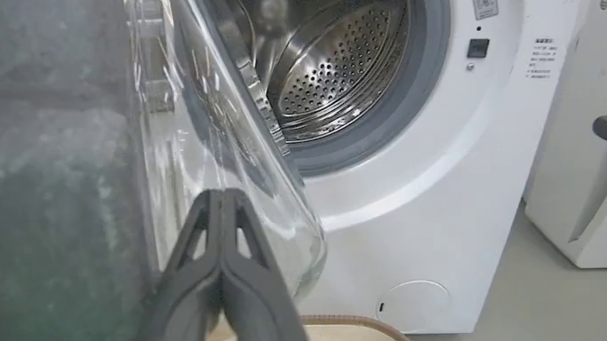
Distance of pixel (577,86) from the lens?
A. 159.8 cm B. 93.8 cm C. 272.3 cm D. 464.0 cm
B
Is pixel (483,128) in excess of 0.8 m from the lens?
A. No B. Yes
A
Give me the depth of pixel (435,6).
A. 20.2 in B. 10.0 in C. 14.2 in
A
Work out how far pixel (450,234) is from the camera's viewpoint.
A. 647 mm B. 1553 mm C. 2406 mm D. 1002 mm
A
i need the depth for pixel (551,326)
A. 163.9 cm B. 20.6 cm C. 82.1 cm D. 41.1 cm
C
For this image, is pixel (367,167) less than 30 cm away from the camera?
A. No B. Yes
A
